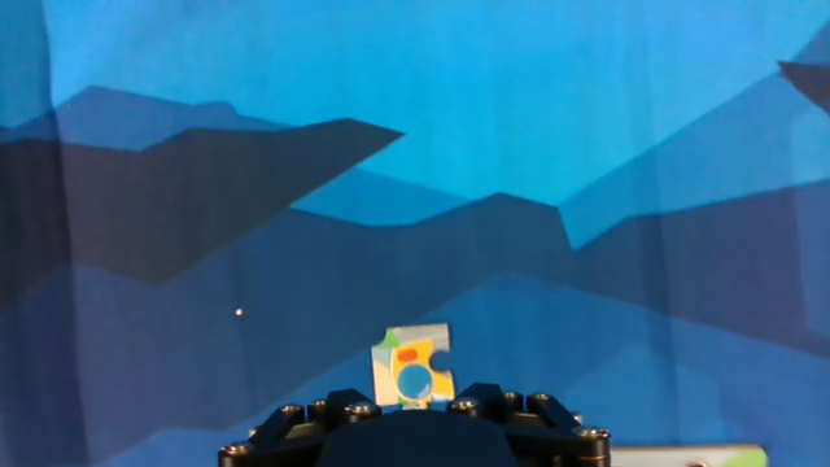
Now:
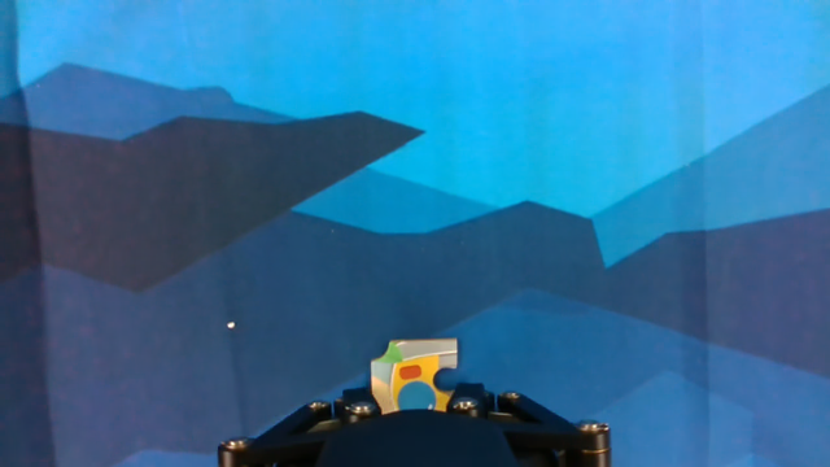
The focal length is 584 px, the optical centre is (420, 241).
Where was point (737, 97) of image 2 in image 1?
[682, 93]
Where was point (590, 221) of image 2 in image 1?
[557, 208]
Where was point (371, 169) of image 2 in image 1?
[359, 168]
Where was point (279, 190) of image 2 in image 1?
[278, 189]
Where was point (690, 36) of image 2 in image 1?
[637, 41]
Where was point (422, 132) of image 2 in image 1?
[402, 134]
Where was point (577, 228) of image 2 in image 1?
[545, 216]
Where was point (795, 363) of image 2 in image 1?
[753, 334]
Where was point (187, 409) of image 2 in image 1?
[201, 390]
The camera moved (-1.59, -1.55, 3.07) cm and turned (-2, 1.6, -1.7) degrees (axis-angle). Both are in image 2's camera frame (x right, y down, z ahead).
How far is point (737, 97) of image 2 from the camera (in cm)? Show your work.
In image 1: (682, 93)
Lens distortion: small
Corrected for the turn = (682, 93) rotated by (2, -1.6, 1.7) degrees = (669, 81)
Disparity in x = 669 - 737 = -68 px
Pixels from centre = 669 - 420 = 249 px
Depth = (focal length * move right - pixels from centre * move ahead) / disparity = (584 * (-1.59) - 249 * 3.07) / (-68) = (-928.56 - 764.43) / (-68) = -1692.99 / (-68) = 24.9 cm
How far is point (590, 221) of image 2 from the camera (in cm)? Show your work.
In image 1: (557, 208)
Lens distortion: small
Corrected for the turn = (557, 208) rotated by (2, -1.6, 1.7) degrees = (541, 192)
Disparity in x = 541 - 590 = -49 px
Pixels from centre = 541 - 420 = 121 px
Depth = (focal length * move right - pixels from centre * move ahead) / disparity = (584 * (-1.59) - 121 * 3.07) / (-49) = (-928.56 - 371.47) / (-49) = -1300.03 / (-49) = 26.5 cm
